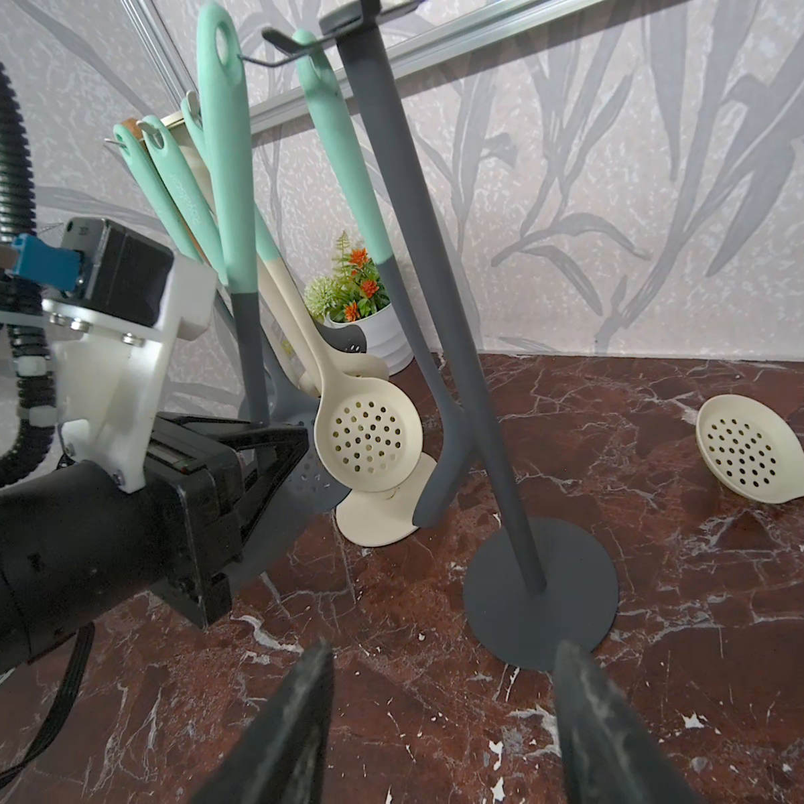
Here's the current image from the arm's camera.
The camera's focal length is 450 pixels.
<question>What is the two-direction offset between the gripper axis and the mint-green handle at (x=322, y=93) in m? Answer in JSON. Positive means right and down.</question>
<answer>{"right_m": -0.056, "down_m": -0.115}</answer>
<question>The mint-green handle at (x=322, y=93) — depth in m? Answer in JSON.</question>
<answer>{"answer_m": 0.210}</answer>
